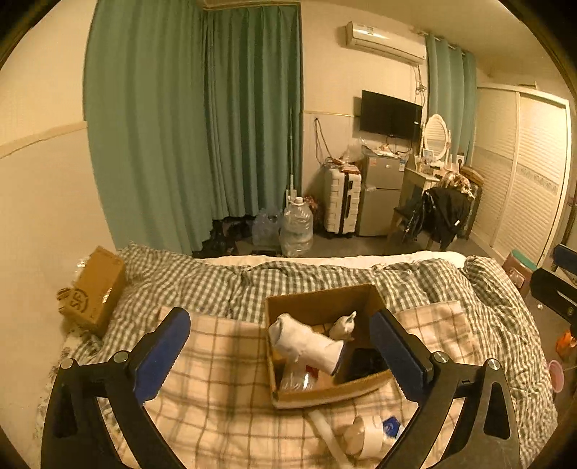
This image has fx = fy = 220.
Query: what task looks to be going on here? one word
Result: Packing
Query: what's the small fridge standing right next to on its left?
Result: A silver-white suitcase
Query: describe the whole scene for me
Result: A bedroom seen from above a bed with checked bedding, with an open cardboard box of mixed items in the middle and a few loose items in front of it. Dark gripper jaws reach in from both sides. Behind the bed are green curtains, a big clear bottle, a suitcase, a small fridge, a wall-mounted screen, a vanity mirror and a white louvered wardrobe.
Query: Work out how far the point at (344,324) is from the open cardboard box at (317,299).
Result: About 0.073 meters.
